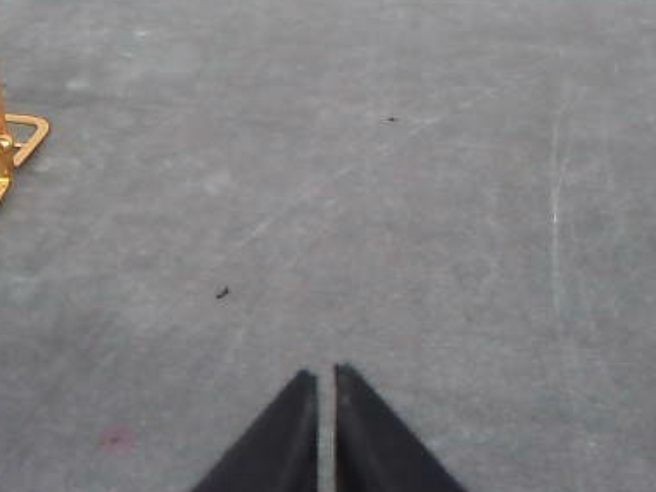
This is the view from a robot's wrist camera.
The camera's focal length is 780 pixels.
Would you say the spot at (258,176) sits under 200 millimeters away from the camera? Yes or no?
No.
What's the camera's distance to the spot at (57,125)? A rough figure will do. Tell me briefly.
I'd say 415 millimeters.
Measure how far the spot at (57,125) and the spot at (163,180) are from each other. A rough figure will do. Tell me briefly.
Roughly 81 millimeters.
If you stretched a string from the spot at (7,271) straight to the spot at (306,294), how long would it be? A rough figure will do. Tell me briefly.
I'd say 120 millimeters.
